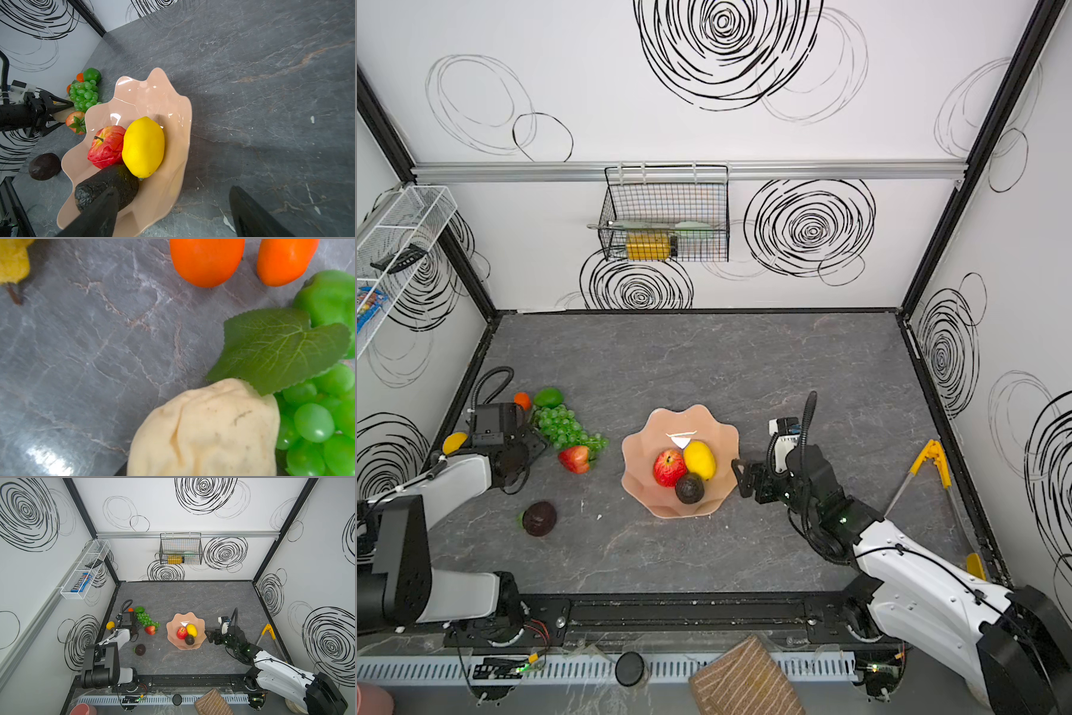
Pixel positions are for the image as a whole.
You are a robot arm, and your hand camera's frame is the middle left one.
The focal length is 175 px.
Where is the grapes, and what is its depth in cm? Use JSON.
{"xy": [332, 441], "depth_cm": 8.5}
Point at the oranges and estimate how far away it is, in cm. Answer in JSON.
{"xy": [206, 243], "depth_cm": 8.9}
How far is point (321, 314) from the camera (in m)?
0.11
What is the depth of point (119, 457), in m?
0.10
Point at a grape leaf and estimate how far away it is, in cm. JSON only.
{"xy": [277, 346], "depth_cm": 10.0}
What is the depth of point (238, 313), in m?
0.13
